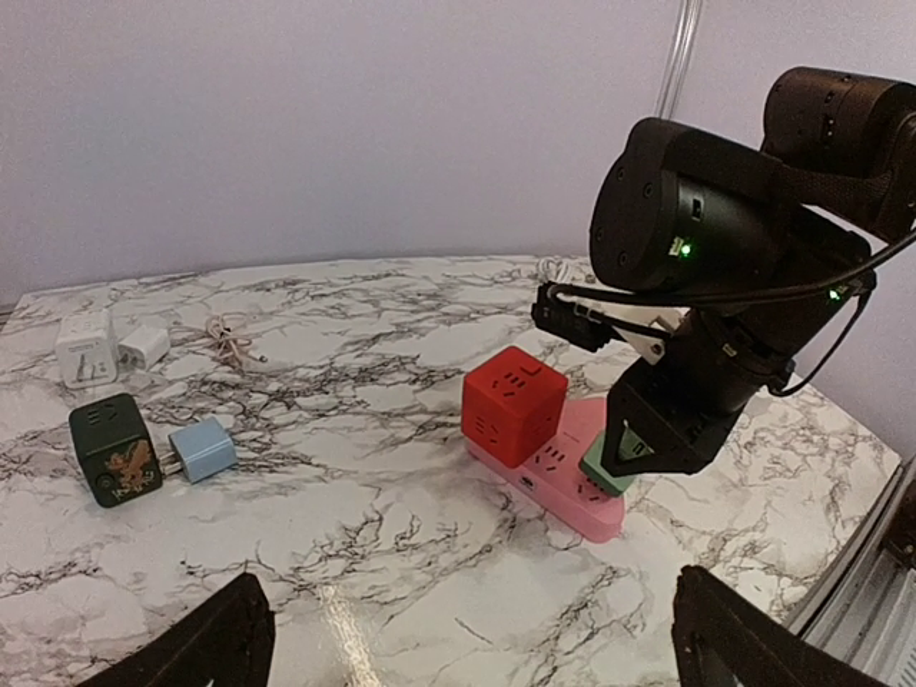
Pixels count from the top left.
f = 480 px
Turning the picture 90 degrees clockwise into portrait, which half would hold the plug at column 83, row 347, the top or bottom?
Top.
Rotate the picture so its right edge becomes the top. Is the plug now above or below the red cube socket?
Below.
